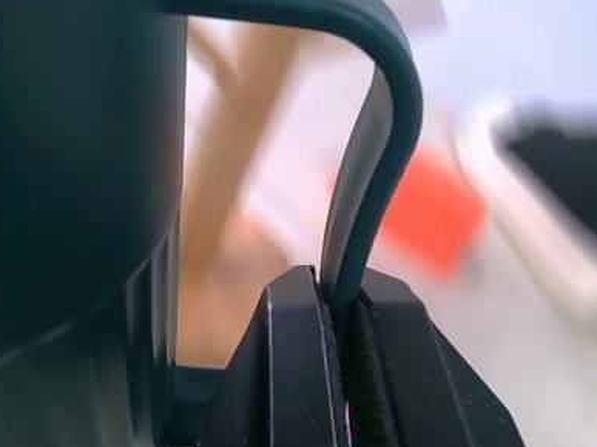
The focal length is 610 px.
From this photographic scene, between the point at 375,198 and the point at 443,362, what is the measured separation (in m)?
0.021

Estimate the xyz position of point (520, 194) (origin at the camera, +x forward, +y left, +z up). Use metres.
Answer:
(0.435, -0.155, 0.019)

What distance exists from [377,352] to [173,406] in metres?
0.045

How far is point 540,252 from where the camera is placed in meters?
0.415

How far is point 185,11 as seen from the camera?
67 millimetres

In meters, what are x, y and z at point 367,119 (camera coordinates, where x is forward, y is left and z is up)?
(0.079, -0.009, 0.013)

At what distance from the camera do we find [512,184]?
0.442m

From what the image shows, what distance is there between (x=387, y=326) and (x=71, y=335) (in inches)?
1.49

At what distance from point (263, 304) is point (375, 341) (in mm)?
15

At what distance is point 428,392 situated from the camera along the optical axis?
0.065 metres

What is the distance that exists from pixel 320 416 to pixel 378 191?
28 mm

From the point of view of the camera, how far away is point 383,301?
0.258 ft

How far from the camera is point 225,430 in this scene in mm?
62

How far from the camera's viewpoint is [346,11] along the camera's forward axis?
0.213 feet

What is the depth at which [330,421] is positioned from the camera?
62 millimetres

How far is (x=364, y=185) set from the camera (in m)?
0.076

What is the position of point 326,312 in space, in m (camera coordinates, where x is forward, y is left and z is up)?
(0.078, -0.004, -0.011)
